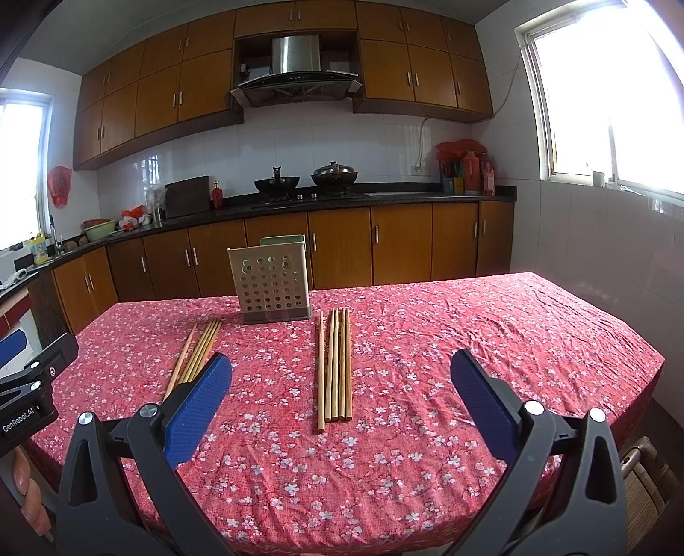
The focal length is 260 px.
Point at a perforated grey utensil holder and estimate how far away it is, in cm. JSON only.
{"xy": [269, 273], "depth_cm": 42.9}
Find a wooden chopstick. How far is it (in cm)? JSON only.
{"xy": [179, 363], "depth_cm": 32.9}
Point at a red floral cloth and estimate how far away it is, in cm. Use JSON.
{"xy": [397, 477], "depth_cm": 17.7}
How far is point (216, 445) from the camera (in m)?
0.206
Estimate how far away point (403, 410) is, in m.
0.255
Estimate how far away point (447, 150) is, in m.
1.873
